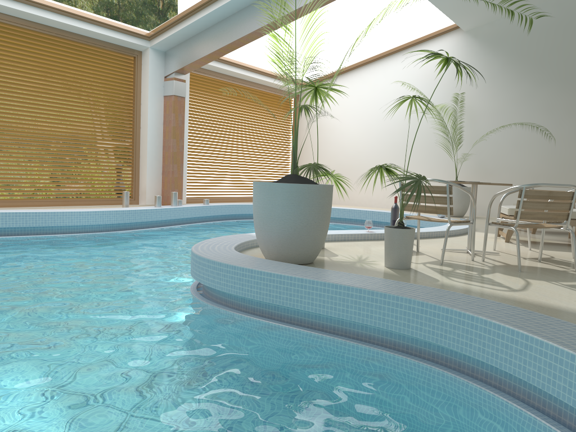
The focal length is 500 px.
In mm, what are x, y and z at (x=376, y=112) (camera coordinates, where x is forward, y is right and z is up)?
(12655, 2248, 2619)

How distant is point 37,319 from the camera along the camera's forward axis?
3.11 m

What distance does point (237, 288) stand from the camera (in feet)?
11.2

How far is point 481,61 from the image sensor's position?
11.1 metres

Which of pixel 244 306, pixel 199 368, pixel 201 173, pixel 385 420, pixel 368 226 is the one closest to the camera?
pixel 385 420

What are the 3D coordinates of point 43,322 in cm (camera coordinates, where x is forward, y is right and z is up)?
(306, -150, -65)

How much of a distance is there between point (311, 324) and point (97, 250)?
3.59 m

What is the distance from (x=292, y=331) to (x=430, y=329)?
88cm

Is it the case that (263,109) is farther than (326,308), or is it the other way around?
(263,109)

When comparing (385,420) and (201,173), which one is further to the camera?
(201,173)

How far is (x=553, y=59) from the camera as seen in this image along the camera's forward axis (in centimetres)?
1027

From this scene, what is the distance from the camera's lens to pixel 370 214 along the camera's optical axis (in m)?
10.2

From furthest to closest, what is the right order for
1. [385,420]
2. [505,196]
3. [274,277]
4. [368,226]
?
1. [368,226]
2. [505,196]
3. [274,277]
4. [385,420]

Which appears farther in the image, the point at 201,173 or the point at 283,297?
the point at 201,173

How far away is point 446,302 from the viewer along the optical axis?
259 cm

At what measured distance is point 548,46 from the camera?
10.3m

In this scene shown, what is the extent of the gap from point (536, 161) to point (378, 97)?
4.06m

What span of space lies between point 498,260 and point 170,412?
3.67 m

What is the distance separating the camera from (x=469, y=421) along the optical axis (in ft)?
6.62

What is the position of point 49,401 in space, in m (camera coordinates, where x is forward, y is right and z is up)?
(2.03, -0.97, -0.75)

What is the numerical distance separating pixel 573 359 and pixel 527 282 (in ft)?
6.19

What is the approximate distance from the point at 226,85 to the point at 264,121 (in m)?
1.62

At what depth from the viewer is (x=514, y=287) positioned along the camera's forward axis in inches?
137
